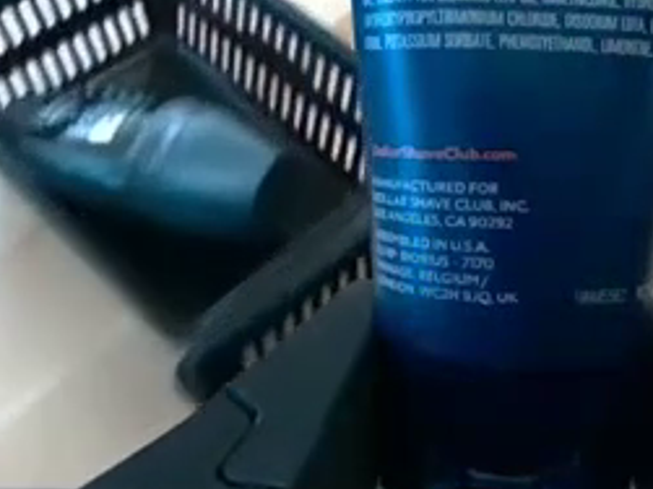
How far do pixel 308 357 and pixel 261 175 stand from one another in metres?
0.20

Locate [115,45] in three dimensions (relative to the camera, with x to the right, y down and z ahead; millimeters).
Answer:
(-84, -81, 347)

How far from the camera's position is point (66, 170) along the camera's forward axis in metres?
0.29

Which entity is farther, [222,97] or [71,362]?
[222,97]

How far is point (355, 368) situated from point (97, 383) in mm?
216

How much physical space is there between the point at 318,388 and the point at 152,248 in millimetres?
235

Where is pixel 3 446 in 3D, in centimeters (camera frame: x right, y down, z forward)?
(-9.8, 6.1, 27.4)

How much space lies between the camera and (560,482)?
0.09m

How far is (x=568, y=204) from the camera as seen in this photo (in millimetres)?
78

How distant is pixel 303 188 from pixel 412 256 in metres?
0.23

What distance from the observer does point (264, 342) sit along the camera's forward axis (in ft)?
0.79

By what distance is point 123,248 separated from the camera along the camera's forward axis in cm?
30.6

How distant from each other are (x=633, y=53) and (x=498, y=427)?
0.130 ft

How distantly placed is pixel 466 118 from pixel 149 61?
300mm

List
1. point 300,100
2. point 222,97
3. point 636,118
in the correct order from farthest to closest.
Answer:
point 222,97 > point 300,100 > point 636,118

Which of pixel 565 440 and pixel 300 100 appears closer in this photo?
pixel 565 440

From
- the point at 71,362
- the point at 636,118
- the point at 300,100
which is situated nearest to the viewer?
the point at 636,118

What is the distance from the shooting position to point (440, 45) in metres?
0.07

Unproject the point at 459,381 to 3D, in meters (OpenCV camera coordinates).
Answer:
(0.014, 0.014, 0.086)

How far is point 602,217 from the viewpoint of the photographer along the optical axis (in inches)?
3.10

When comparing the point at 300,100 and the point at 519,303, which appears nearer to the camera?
the point at 519,303

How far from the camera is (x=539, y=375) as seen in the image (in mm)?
84

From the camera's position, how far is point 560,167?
0.251 ft
